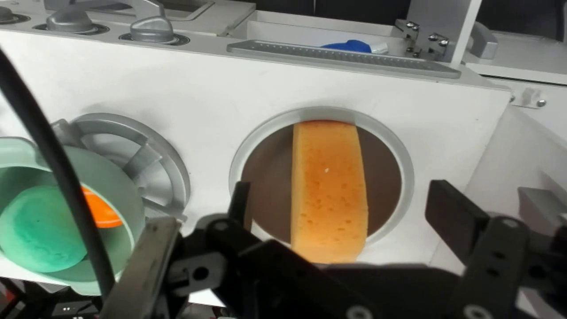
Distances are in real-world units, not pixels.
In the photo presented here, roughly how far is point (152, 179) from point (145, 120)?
5.4 centimetres

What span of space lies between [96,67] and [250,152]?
0.443 ft

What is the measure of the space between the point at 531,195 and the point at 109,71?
30.0 cm

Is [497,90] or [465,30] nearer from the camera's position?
[497,90]

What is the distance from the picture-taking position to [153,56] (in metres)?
0.243

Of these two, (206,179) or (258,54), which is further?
(206,179)

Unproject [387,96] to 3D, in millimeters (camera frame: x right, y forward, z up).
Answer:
(80, 248, 48)

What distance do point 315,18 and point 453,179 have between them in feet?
1.300

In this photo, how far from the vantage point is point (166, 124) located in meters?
0.271

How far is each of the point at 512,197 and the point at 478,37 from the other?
21.2 centimetres

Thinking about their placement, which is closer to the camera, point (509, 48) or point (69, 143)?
point (69, 143)

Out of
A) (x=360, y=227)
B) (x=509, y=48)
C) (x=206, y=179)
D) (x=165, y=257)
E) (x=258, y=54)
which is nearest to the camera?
(x=165, y=257)

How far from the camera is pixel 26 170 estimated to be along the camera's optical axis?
249 mm

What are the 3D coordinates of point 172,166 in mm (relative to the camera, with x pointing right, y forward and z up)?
(-94, 279, -6)

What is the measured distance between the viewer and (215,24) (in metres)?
0.366

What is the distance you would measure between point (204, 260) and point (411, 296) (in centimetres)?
6.0

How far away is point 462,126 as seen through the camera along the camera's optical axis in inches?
10.08

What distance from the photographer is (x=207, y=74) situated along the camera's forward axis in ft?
0.811

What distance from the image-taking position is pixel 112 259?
10.74 inches

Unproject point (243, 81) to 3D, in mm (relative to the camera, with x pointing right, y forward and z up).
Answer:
(-30, 249, 60)

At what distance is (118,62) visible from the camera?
247 millimetres

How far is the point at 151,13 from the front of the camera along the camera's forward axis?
13.17 inches

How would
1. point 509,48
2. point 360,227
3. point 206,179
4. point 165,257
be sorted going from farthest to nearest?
point 509,48 > point 206,179 > point 360,227 > point 165,257
